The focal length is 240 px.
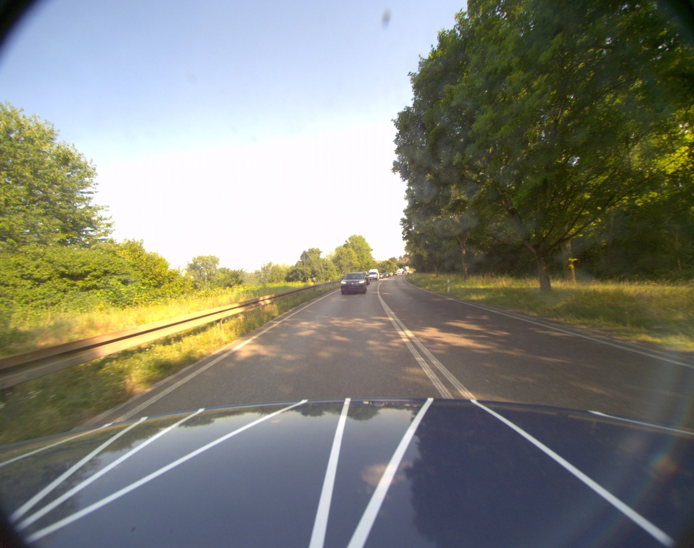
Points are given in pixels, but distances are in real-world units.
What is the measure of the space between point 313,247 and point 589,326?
166ft

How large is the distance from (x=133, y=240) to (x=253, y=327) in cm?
1224

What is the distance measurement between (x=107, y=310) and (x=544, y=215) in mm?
18867

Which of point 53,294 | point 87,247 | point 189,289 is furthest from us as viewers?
point 189,289

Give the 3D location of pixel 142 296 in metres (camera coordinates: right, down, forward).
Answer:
(-10.23, 0.97, 12.10)

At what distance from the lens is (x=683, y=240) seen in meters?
17.5

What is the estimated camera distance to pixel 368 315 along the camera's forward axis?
31.5ft

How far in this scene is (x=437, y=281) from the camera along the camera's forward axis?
27593 millimetres

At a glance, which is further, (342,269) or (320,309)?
(342,269)

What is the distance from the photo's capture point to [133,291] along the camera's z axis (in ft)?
37.7

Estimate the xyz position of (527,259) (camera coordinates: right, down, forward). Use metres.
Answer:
(21.66, -2.10, 29.49)

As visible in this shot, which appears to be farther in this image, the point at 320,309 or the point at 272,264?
the point at 272,264

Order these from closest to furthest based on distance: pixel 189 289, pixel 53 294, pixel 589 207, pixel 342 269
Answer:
pixel 53 294
pixel 589 207
pixel 189 289
pixel 342 269

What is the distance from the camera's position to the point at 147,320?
659 centimetres

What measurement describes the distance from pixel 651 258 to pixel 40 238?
1522 inches

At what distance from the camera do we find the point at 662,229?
2010 centimetres

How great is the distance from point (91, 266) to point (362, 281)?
14.8 m

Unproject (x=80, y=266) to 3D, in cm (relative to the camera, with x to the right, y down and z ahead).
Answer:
(-1123, -44, 1024)

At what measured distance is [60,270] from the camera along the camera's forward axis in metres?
9.79

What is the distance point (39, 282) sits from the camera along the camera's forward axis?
9.60m

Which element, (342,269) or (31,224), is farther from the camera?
(342,269)

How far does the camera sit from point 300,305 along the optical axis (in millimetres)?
12599

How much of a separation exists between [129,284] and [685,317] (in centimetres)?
2098
